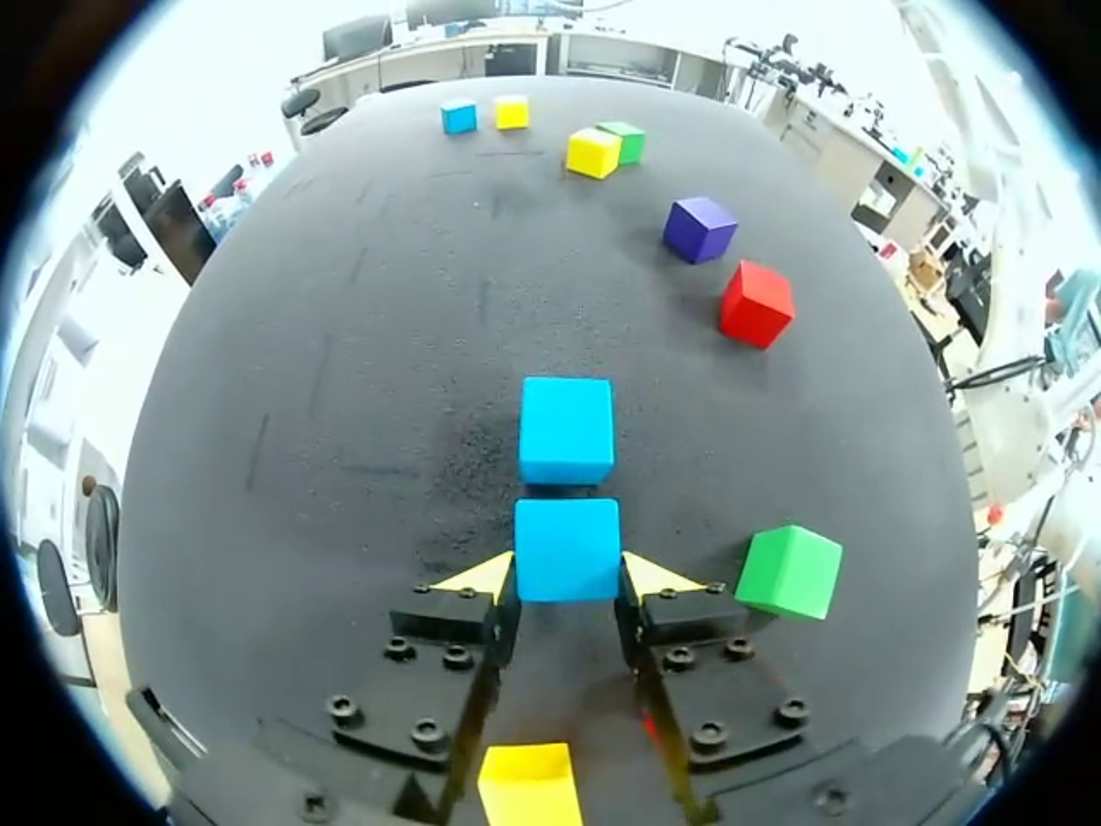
Jaw opening for the blue cube at (568, 537)? [mm] Roughly 30 mm
What depth does the camera see the yellow cube at (594, 150) at? [mm] Roughly 212 mm
The red cube at (759, 308) or the blue cube at (568, 537), which one's closer? The blue cube
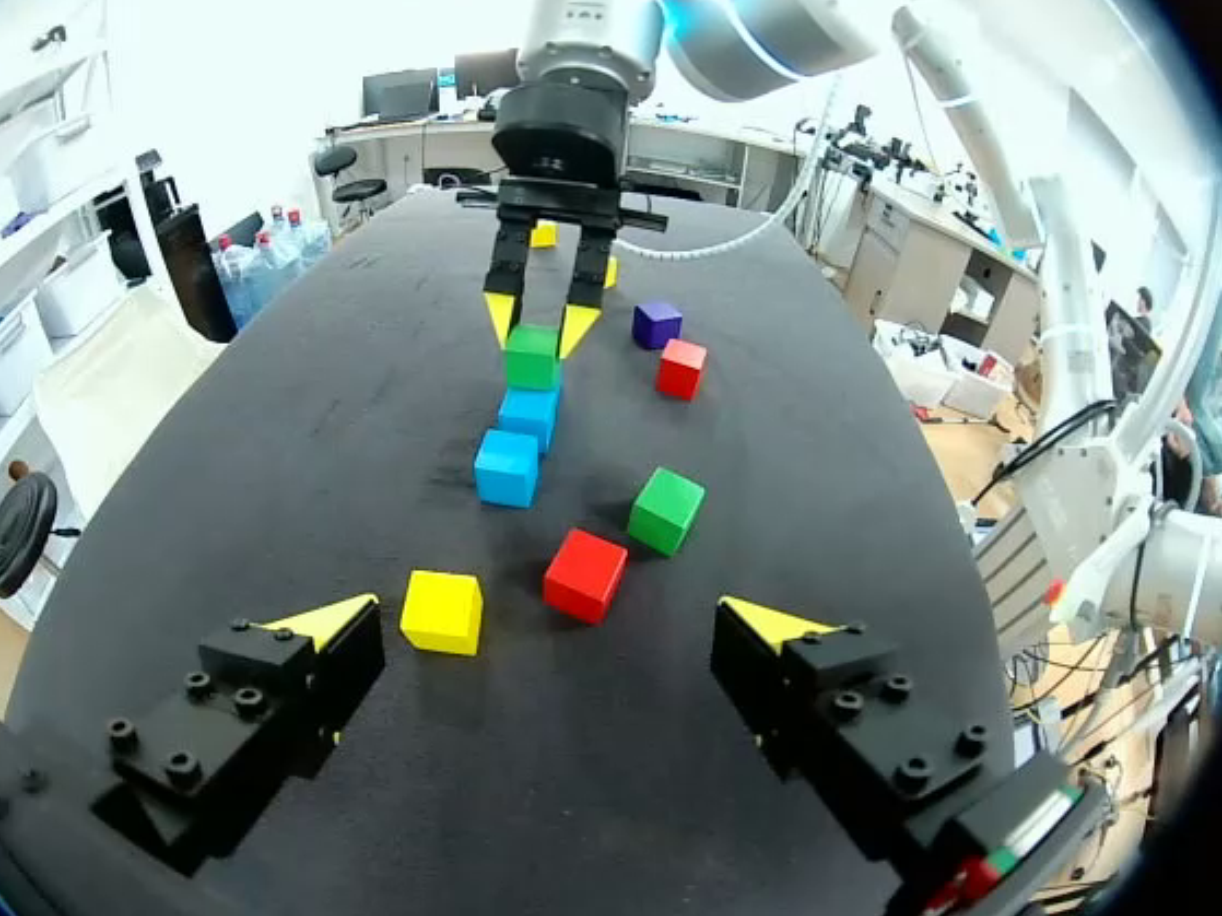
Jaw opening for the red cube at (584, 569)? [mm] Roughly 31 mm
What depth does the camera see the red cube at (584, 569) at? [mm] Roughly 206 mm
The purple cube at (659, 318) or the green cube at (667, 503), which one's closer? The green cube
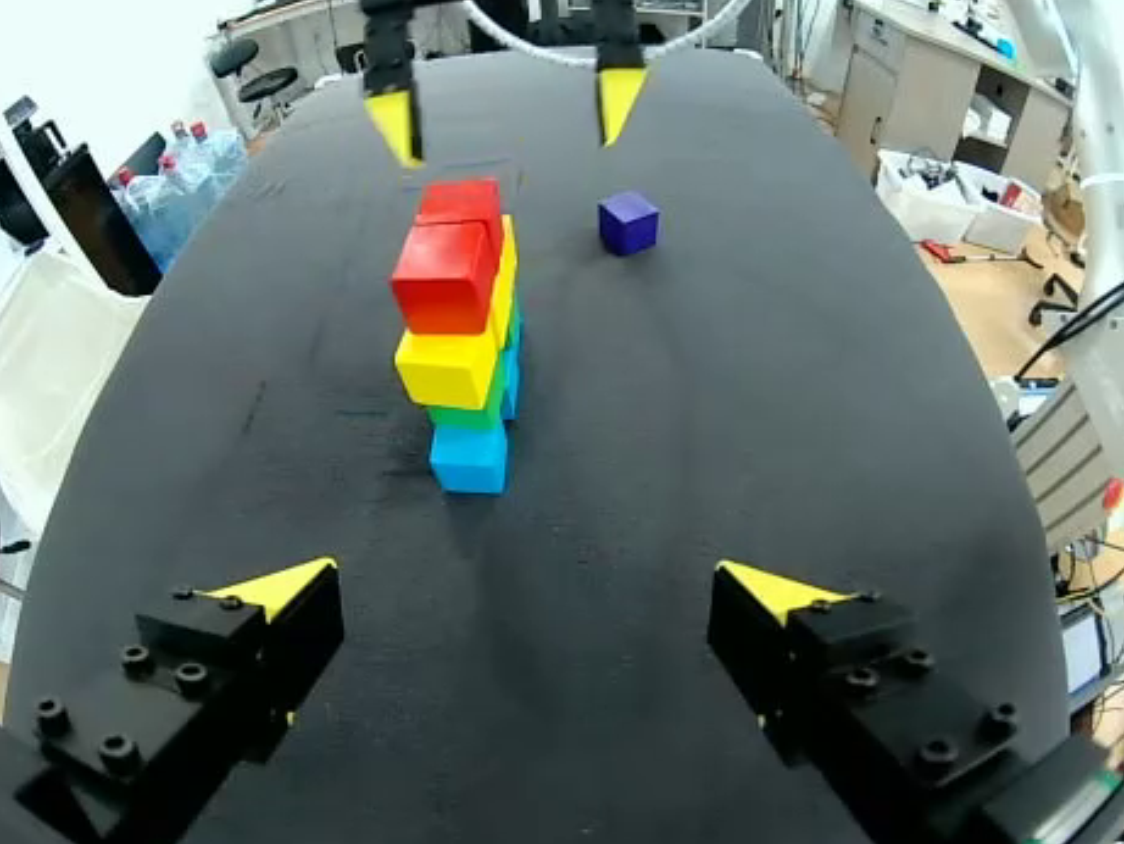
What depth does the camera see the red cube at (442, 279) at? [mm] Roughly 173 mm
The blue cube at (464, 454) or the purple cube at (627, 218), which one's closer? The blue cube
